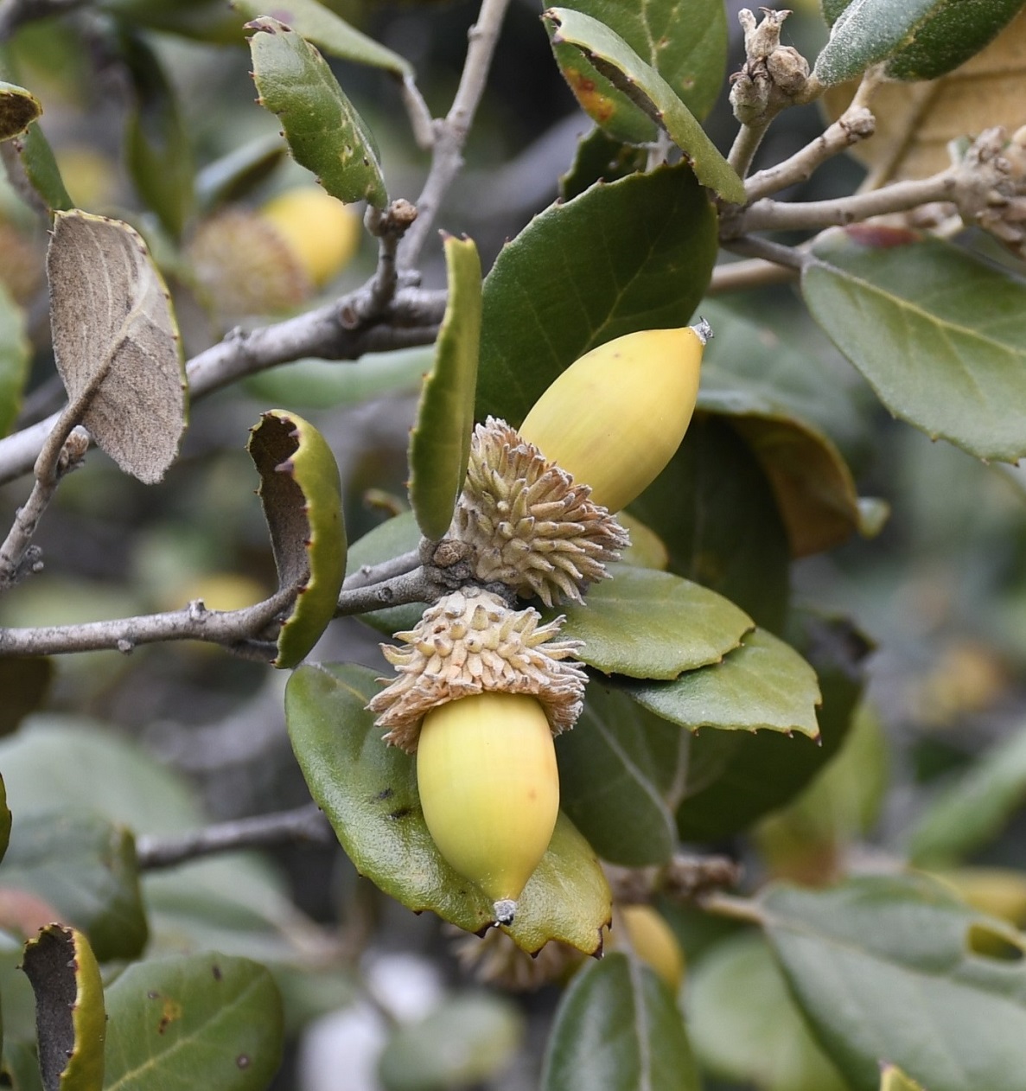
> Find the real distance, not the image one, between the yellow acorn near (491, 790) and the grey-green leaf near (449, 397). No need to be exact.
4 centimeters
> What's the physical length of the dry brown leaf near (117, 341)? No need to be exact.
3 centimeters
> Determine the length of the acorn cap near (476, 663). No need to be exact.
2 centimeters
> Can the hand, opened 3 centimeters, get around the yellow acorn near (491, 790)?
Yes
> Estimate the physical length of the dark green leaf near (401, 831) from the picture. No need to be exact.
4 centimeters
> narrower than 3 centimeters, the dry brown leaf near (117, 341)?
Yes
